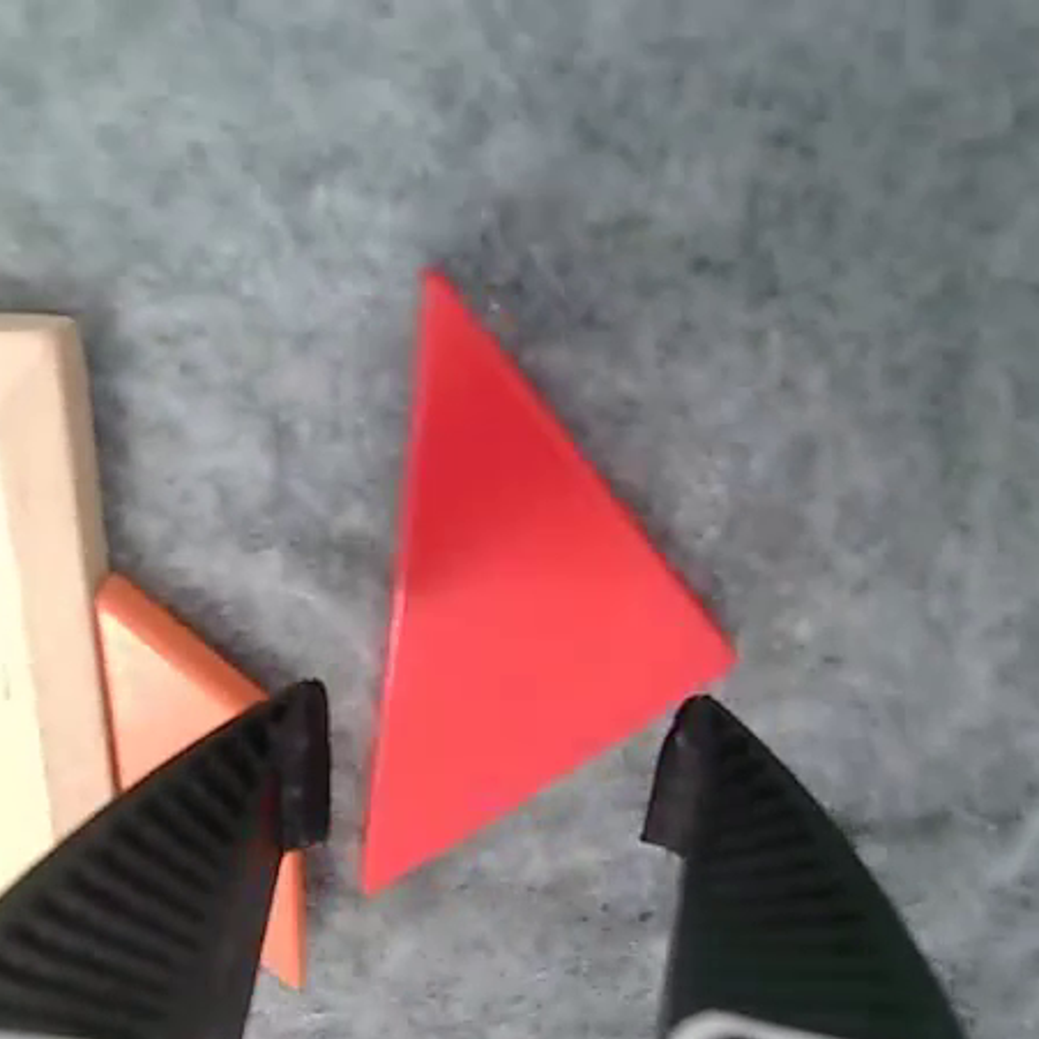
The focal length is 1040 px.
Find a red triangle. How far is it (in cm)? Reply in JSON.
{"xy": [544, 632], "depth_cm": 15.0}
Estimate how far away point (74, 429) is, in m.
0.137
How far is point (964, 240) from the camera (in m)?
0.131
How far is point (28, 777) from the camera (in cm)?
16.6
